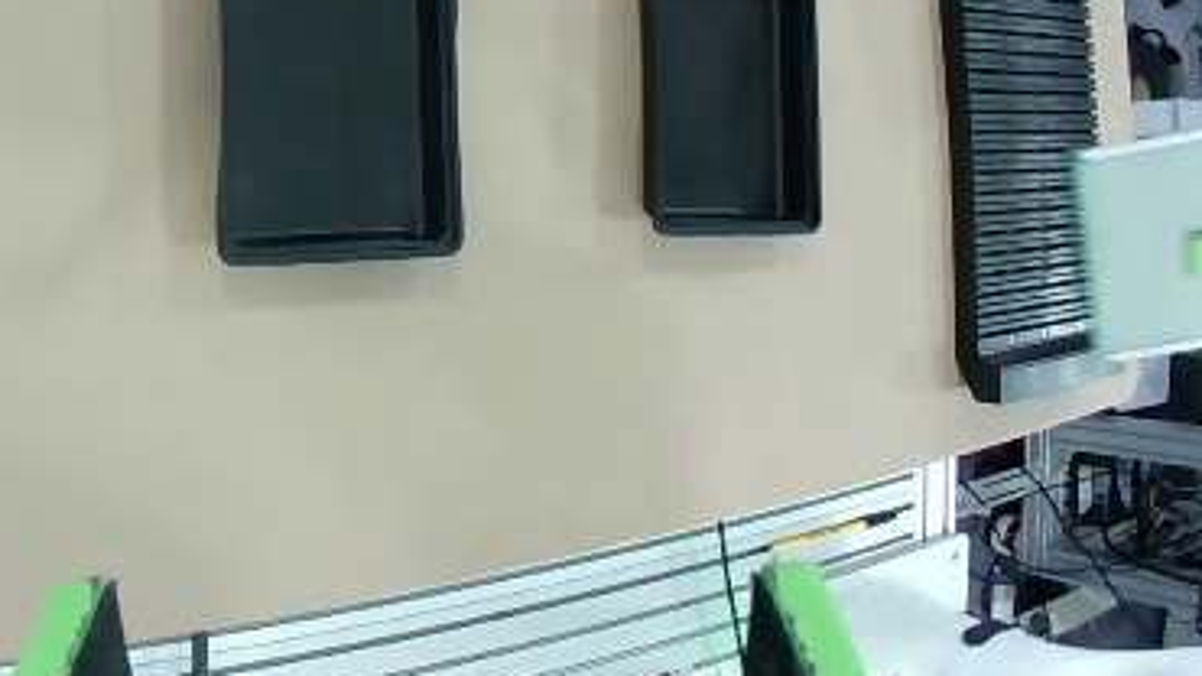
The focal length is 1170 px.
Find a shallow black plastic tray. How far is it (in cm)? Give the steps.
Position in the image: (339, 1)
Edge pixels: (224, 86), (454, 84)
Size in pixels = √((454 - 224)² + (86 - 84)²) = 230 px
Real size ≈ 12.9 cm
Depth = focal length · real size / size in pixels = 1170 · 12.9 / 230 = 65.6 cm
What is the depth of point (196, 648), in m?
0.727
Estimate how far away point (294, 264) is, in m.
0.617
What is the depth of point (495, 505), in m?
0.699
